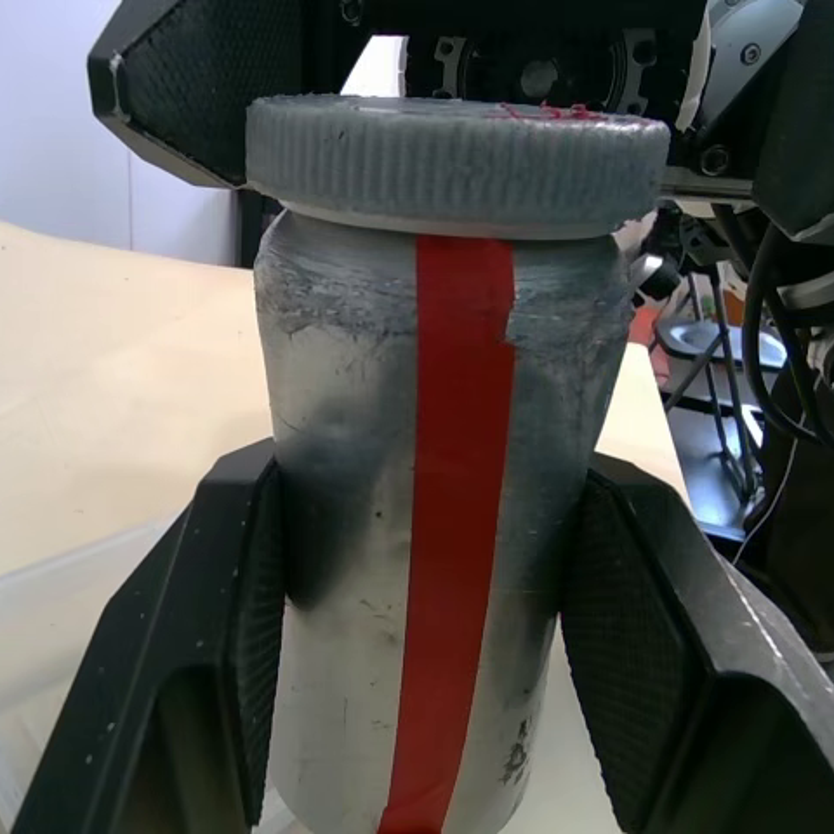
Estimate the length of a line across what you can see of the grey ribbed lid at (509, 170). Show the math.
Actual span ≈ 4.1 cm
Edge pixels: (246, 152), (659, 181)
Span in pixels = √((659 - 246)² + (181 - 152)²) = 414 px
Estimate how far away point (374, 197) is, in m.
0.063
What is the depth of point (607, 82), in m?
0.124
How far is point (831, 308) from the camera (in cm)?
27.7
